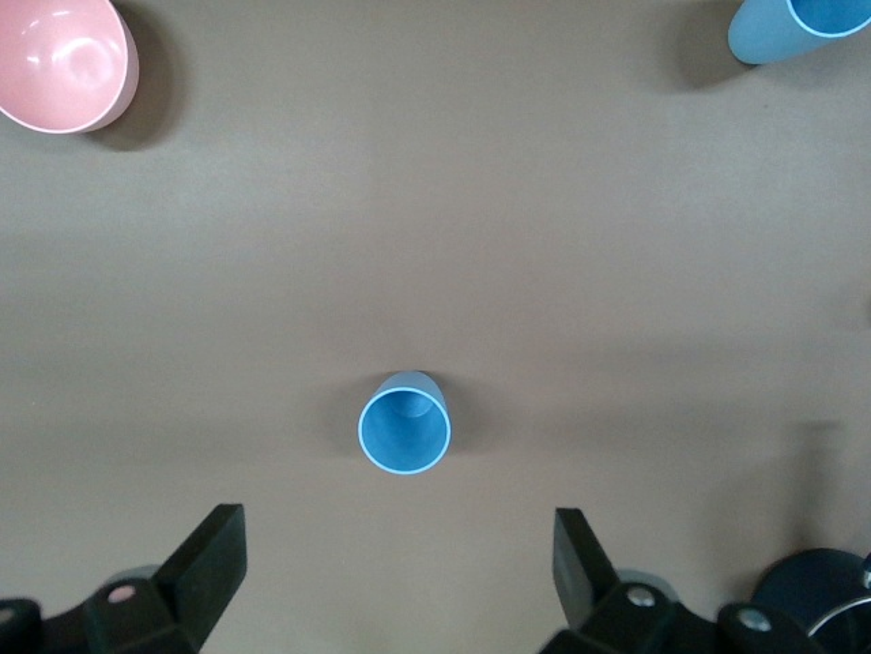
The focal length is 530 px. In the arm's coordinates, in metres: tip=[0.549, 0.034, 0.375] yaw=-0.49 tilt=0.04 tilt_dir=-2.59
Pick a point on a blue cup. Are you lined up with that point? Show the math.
Blue cup: at (403, 428)
Going straight down, the gripper lands at: (431, 333)
Error right in the image ≈ -0.029 m
Error up in the image ≈ -0.092 m
Image right, in the arm's axes = (cos(yaw), sin(yaw)) = (cos(-0.49), sin(-0.49)) = (0.882, -0.471)
Image up, in the arm's axes = (-sin(yaw), cos(yaw)) = (0.471, 0.882)
Move = error right × image right + error up × image up = -0.029 × (0.882, -0.471) + (-0.092) × (0.471, 0.882) = (-0.069, -0.067) m
Target = tip + move = (0.549, 0.034) + (-0.069, -0.067) = (0.480, -0.033) m
Length of the move = √((-0.069)² + (-0.067)²) = 0.096 m
Lined up (within 0.02 m)? 0.096 ≥ 0.02, so no
